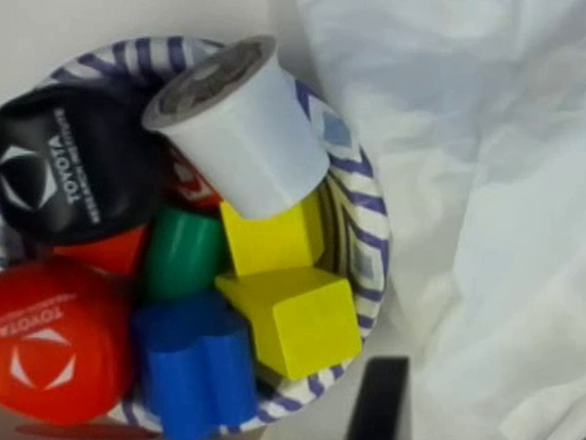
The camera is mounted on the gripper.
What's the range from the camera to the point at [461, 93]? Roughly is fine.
13 inches from the camera.
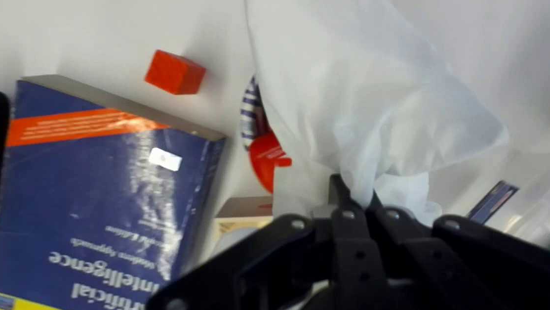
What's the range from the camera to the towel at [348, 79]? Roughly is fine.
6 inches from the camera.
